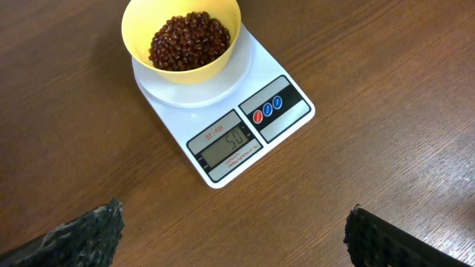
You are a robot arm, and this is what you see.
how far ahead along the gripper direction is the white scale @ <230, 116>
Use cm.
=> 18.6 cm along the approach axis.
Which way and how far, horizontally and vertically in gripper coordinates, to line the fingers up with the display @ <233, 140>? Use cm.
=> You'd move 0.5 cm left and 5.4 cm down.
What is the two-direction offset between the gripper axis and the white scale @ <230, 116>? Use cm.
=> Move 0.8 cm left and 3.1 cm down.
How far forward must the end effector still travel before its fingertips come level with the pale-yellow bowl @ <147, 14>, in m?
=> 0.227 m in the pointing direction.
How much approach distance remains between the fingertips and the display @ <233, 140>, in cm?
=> Roughly 17.0 cm.
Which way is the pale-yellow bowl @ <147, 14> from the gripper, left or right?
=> For the pale-yellow bowl @ <147, 14>, it's left.
